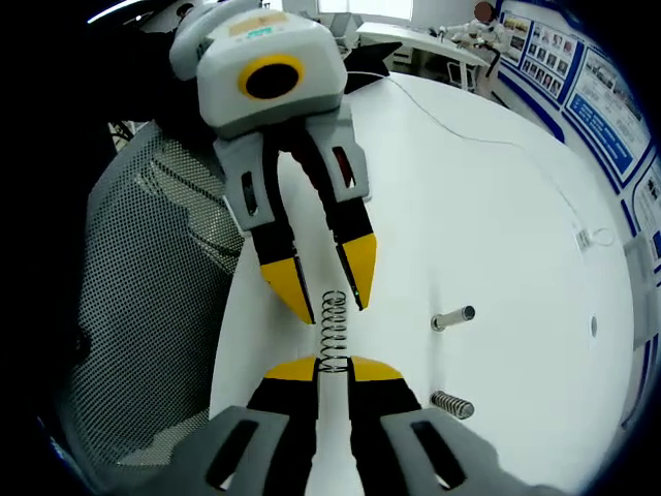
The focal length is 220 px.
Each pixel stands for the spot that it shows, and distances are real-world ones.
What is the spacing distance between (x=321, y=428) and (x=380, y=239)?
19.8 centimetres

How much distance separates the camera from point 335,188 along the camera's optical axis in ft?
0.382

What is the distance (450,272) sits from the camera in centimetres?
20.9

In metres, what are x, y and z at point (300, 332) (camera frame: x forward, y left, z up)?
(0.189, 0.032, -0.070)

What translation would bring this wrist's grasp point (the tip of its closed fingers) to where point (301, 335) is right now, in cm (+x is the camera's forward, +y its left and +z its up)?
(6.2, 3.5, -1.1)

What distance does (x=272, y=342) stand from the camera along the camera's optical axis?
7.28 inches

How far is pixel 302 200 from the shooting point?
0.818ft

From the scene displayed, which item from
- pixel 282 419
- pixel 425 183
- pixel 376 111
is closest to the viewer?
pixel 282 419

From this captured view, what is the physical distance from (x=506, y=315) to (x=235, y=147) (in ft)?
0.965

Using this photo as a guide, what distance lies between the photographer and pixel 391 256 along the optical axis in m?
0.218

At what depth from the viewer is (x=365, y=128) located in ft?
1.023

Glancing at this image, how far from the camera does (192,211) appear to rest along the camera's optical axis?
0.219m

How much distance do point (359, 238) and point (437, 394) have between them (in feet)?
0.531

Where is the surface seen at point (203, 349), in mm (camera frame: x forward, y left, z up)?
(214, 160, -116)

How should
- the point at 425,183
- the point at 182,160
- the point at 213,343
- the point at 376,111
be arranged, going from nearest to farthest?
the point at 182,160 → the point at 213,343 → the point at 425,183 → the point at 376,111

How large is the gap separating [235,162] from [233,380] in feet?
0.616

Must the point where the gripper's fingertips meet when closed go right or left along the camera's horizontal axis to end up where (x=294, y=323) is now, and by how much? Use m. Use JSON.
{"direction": "left", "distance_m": 0.041}

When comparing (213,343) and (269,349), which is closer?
(269,349)

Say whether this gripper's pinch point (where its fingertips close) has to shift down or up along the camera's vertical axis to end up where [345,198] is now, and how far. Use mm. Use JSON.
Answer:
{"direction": "up", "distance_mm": 93}

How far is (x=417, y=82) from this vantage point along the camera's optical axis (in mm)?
431

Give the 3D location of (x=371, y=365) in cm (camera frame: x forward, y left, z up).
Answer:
(9.5, -1.8, -5.3)

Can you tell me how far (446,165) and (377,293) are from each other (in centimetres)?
22.5

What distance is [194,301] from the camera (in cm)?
21.4

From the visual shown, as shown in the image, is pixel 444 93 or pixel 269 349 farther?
pixel 444 93

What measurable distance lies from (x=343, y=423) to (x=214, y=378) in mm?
131

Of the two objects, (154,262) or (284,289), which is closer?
(284,289)

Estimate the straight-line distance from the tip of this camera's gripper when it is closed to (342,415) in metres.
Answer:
0.087
